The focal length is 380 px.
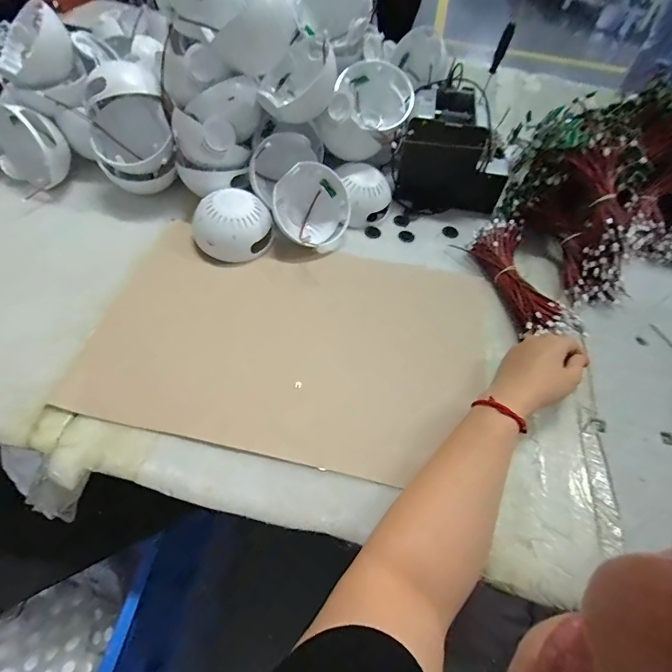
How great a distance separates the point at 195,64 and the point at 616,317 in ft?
2.250

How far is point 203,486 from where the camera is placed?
0.383 metres

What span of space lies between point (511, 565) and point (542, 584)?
3.0 cm

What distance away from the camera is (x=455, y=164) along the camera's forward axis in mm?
618

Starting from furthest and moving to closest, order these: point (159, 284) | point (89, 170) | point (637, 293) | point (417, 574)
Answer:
point (89, 170) → point (637, 293) → point (159, 284) → point (417, 574)

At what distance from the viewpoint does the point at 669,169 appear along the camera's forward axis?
72.1cm

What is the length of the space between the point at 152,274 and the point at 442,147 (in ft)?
1.551

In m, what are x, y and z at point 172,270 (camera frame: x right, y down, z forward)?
(-0.223, -0.090, 0.522)

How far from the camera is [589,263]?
56.3 cm

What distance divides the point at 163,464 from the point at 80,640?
17.01 inches

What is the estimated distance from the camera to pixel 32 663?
1.841 feet

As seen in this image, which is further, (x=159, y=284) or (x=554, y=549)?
(x=159, y=284)

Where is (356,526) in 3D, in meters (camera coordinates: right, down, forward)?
(0.020, 0.185, 0.372)

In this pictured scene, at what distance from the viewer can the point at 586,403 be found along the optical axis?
0.476 meters

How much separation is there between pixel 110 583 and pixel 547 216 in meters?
0.939

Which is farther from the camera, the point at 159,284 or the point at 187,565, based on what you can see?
the point at 187,565

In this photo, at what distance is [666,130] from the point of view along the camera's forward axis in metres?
0.665

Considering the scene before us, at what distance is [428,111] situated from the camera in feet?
1.896

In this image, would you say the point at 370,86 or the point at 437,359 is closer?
the point at 437,359

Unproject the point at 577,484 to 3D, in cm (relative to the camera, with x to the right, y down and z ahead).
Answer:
(26.1, 16.0, 41.3)

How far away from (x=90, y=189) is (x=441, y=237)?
56.8 centimetres

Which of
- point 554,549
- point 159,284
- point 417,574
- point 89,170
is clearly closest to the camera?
point 417,574

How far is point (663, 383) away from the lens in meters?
0.501
